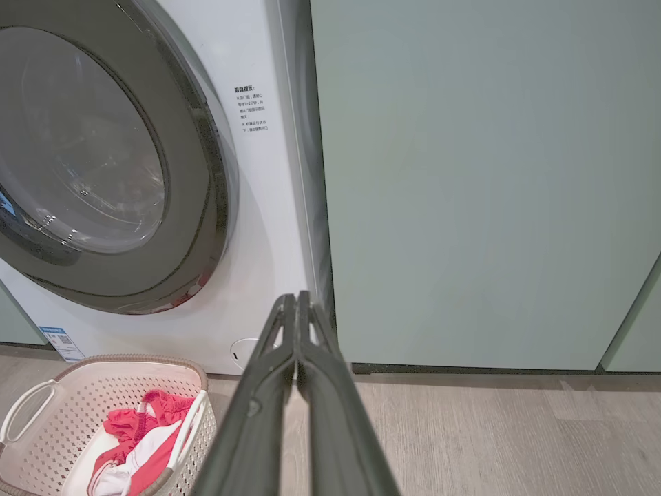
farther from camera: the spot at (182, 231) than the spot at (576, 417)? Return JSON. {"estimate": false}
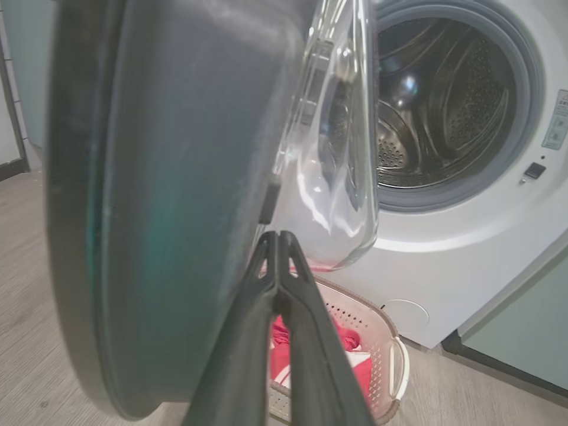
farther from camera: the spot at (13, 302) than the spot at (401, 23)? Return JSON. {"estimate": true}
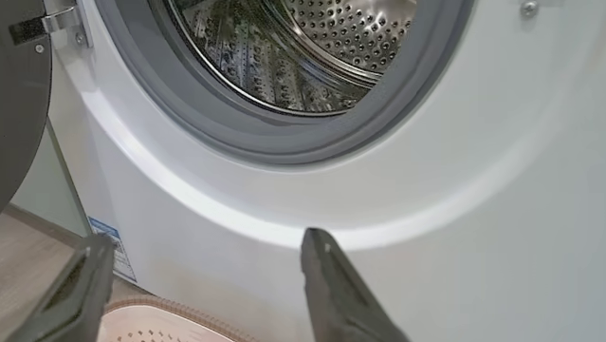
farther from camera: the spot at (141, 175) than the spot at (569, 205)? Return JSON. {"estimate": true}
